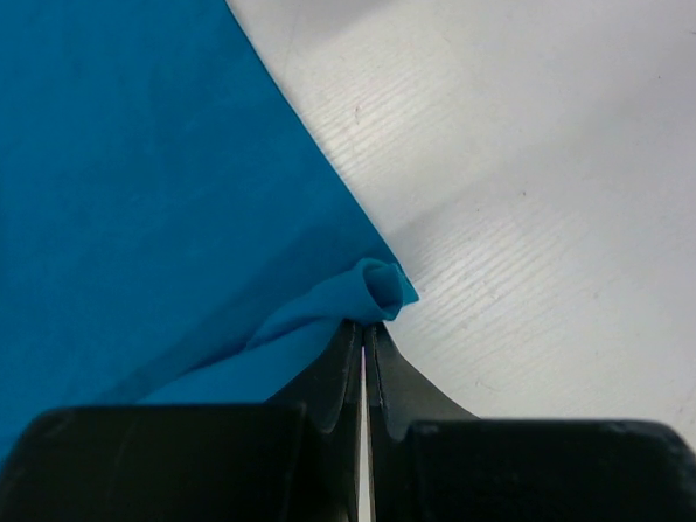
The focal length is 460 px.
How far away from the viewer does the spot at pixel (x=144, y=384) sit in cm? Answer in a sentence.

The spot at pixel (x=144, y=384) sits about 25.9 centimeters away.

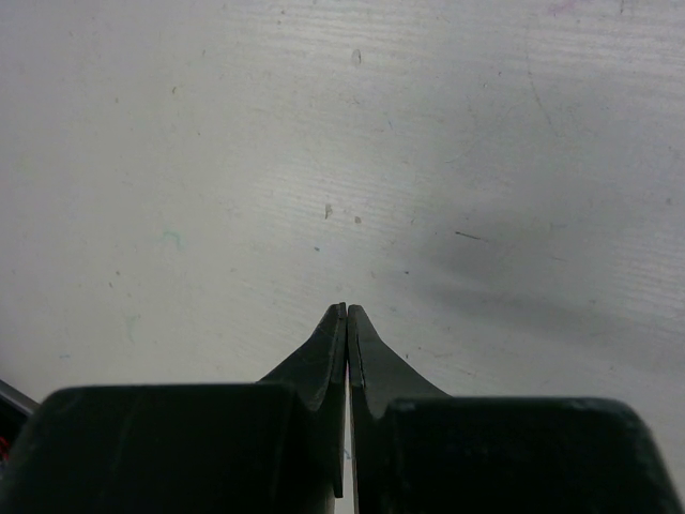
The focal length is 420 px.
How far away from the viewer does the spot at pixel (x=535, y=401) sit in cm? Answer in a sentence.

The spot at pixel (x=535, y=401) sits about 3.3 centimeters away.

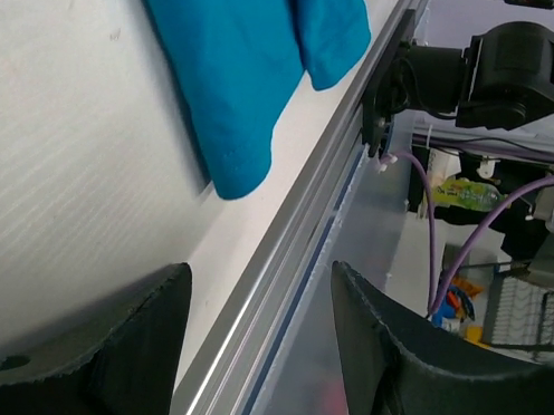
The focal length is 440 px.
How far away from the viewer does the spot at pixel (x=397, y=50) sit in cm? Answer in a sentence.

The spot at pixel (x=397, y=50) sits about 40.6 centimeters away.

